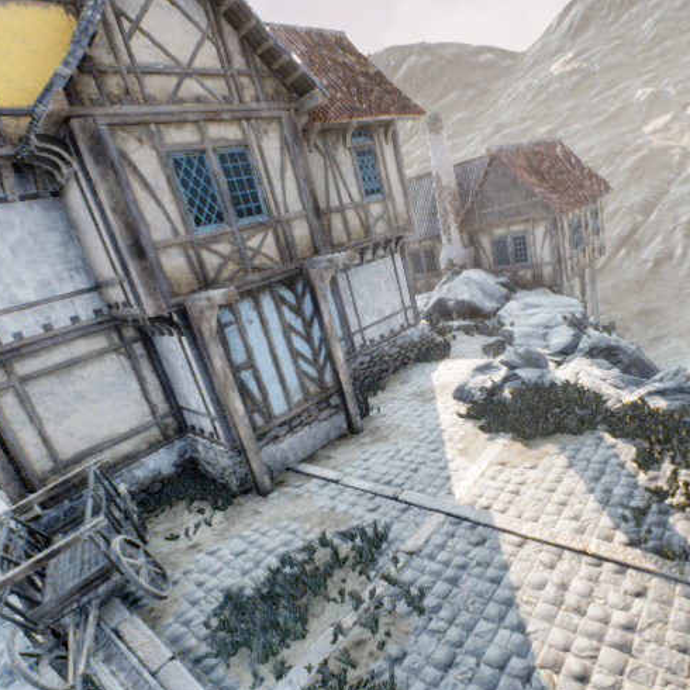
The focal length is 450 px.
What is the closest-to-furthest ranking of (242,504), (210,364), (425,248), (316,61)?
(210,364) < (242,504) < (316,61) < (425,248)

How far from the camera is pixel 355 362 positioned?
508 inches

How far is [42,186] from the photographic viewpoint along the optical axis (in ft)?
28.7

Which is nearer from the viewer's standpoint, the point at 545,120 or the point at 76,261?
the point at 76,261

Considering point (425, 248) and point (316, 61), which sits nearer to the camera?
point (316, 61)

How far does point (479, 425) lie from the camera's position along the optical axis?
9043mm

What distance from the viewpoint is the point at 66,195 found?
8.66 meters

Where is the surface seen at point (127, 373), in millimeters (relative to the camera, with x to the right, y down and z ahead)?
(-4543, 641, 9806)

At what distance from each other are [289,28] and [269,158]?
642 cm

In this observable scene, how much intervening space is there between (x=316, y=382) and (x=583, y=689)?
7358mm

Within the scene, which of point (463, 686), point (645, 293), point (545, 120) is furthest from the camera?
point (545, 120)

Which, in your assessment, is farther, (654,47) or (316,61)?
(654,47)

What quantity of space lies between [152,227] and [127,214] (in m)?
0.40

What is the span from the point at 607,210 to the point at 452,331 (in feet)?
132

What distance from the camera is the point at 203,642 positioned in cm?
584

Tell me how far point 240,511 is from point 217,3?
9.21m

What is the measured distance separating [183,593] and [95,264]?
6179 millimetres

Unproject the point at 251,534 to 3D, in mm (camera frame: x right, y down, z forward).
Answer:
(-1621, 3341, 7853)

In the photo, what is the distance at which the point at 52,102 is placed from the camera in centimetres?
644

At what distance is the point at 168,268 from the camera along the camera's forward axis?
802 cm

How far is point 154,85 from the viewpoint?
7887 millimetres

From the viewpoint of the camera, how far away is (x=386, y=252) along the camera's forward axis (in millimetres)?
13785

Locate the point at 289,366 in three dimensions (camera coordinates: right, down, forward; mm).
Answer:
(-1173, 500, 9857)
